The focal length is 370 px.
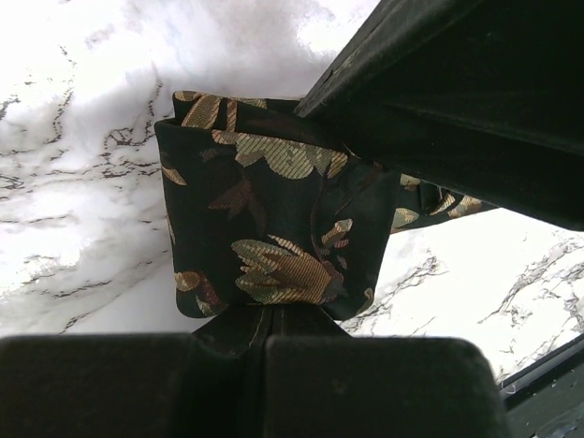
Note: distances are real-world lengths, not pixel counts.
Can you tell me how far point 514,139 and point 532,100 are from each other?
0.010 meters

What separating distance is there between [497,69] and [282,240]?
0.058m

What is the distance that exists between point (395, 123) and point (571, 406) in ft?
1.197

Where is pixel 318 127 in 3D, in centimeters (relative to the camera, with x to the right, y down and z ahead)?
(0.7, -2.3, 9.5)

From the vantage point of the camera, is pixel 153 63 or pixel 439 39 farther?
pixel 153 63

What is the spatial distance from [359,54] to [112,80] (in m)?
0.079

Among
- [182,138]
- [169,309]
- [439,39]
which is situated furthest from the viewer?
[169,309]

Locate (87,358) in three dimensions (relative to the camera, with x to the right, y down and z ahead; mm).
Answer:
(-18, 13, 33)

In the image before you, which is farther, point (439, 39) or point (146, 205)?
point (146, 205)

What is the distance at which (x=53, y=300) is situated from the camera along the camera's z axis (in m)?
0.122

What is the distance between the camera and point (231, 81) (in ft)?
0.421

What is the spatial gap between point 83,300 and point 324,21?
0.435 ft

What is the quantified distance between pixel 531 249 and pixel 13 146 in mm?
266

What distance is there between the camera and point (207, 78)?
0.125 meters

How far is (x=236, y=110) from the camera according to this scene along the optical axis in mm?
89

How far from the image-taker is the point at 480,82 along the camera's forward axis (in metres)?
0.068

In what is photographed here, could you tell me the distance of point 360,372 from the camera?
3.1 cm

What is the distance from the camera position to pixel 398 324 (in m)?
0.194

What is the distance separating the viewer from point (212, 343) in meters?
0.071

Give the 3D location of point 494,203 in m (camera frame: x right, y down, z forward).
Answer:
(0.048, -0.004, 0.086)

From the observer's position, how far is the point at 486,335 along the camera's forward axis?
23.1 centimetres

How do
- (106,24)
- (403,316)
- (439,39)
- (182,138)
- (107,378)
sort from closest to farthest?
(107,378) → (439,39) → (182,138) → (106,24) → (403,316)
